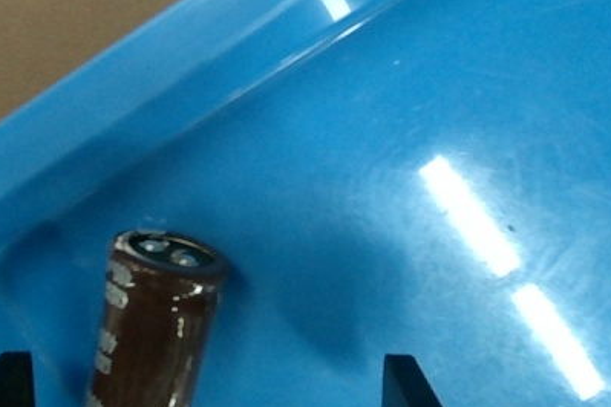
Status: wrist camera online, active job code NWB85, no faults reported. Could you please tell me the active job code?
NWB85

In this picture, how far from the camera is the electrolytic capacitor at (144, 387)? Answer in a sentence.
The distance from the camera to the electrolytic capacitor at (144, 387) comes out to 135 mm.

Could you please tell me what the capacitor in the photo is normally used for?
Storing electrical charge.

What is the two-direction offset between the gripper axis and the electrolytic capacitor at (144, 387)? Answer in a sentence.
The lateral and vertical move bringing the gripper in line with the electrolytic capacitor at (144, 387) is 13 mm to the left and 14 mm up.

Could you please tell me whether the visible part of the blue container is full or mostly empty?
The visible part of the blue container is mostly empty.

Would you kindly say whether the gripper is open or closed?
The gripper is open.

